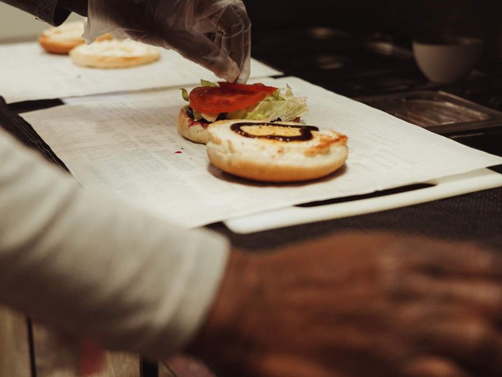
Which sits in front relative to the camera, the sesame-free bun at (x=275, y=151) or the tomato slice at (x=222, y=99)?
sesame-free bun
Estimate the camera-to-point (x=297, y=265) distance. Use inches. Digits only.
20.0
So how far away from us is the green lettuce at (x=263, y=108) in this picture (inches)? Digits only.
33.9
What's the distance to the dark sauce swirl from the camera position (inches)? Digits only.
29.9
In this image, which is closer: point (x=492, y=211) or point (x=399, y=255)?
point (x=399, y=255)
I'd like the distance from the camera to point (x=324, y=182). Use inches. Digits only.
29.6
